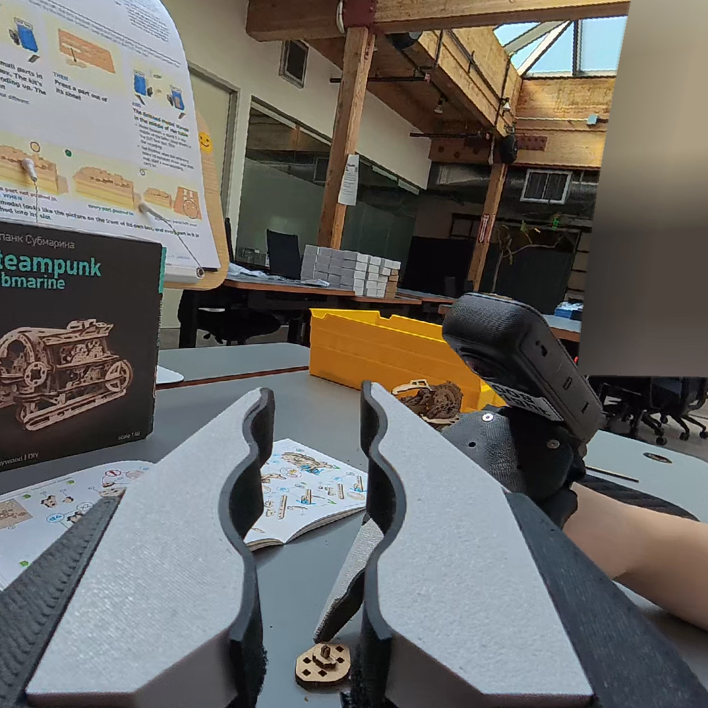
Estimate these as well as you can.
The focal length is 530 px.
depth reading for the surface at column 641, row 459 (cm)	71.5
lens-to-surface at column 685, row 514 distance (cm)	49.8
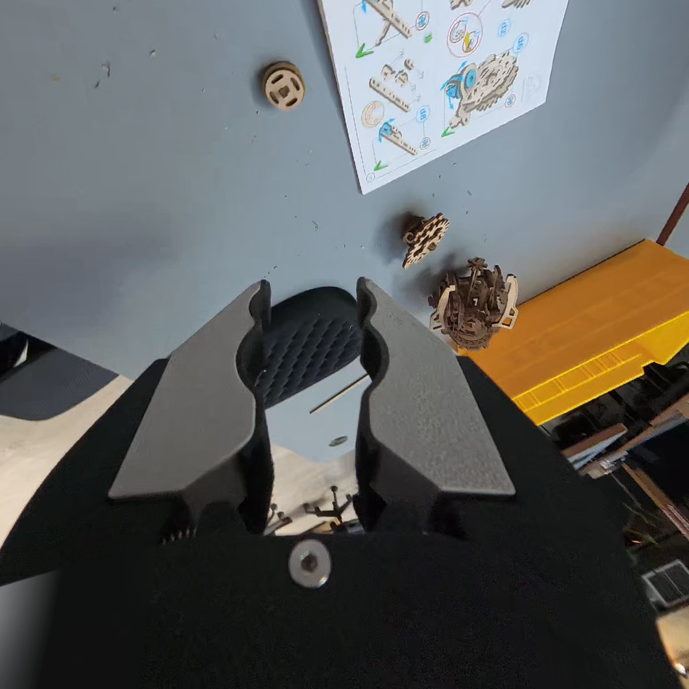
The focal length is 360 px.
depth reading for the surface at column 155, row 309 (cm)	25.2
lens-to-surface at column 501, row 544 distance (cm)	6.1
